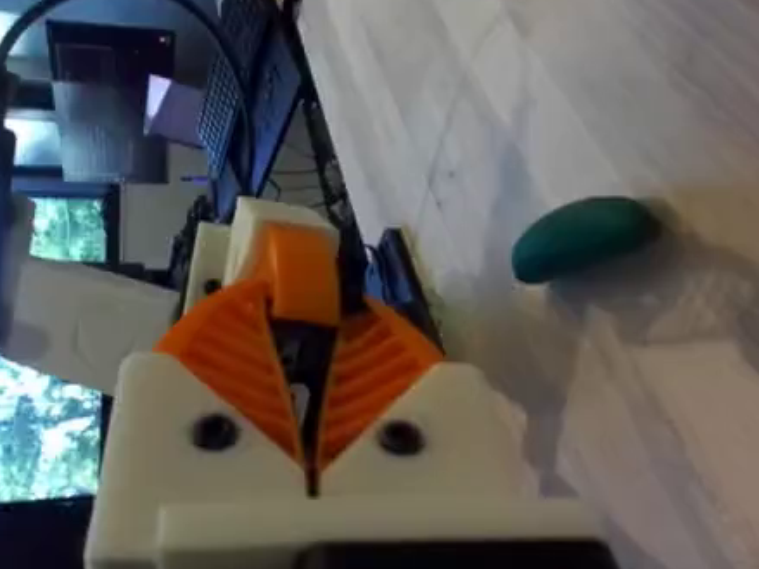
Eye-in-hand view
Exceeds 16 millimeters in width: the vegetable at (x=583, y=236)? yes
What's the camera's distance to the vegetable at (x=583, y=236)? 27.8 centimeters
